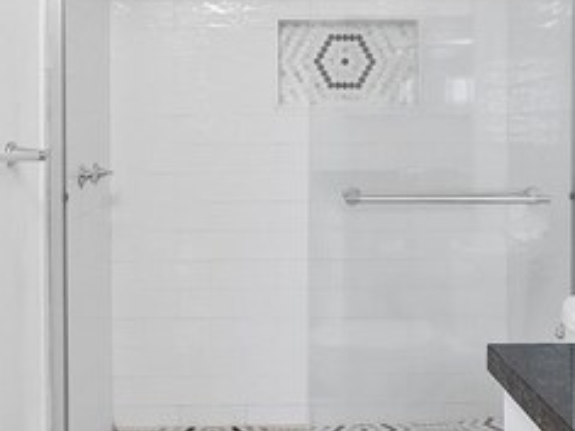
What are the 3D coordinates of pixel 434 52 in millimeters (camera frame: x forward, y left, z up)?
(2729, -439, 487)

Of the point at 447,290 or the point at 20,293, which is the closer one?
the point at 20,293

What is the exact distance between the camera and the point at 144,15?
3.21m

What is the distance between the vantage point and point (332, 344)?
283 cm

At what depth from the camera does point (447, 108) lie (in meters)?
2.70

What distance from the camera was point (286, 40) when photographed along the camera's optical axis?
3.12 m

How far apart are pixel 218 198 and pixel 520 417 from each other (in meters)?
2.27

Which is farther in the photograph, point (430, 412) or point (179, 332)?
point (179, 332)

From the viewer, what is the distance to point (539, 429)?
3.38 ft

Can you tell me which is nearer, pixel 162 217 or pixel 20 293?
pixel 20 293

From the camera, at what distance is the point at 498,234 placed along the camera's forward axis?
2.68m

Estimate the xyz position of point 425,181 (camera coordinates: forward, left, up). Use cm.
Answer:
(272, -41, 10)

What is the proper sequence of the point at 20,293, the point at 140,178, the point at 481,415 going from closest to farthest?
the point at 20,293 < the point at 481,415 < the point at 140,178

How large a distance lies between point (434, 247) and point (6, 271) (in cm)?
124

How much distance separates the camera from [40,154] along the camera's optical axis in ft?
6.94

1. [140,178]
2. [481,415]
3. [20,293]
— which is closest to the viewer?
[20,293]

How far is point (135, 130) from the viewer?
324 cm

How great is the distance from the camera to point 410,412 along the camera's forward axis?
2762 millimetres

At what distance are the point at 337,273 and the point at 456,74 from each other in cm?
70

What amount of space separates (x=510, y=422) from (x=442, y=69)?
1.71 m

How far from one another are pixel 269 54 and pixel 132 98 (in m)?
0.51

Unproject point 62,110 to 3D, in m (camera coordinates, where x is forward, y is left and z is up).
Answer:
(2.51, 0.61, 0.29)

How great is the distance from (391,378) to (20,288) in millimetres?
1136
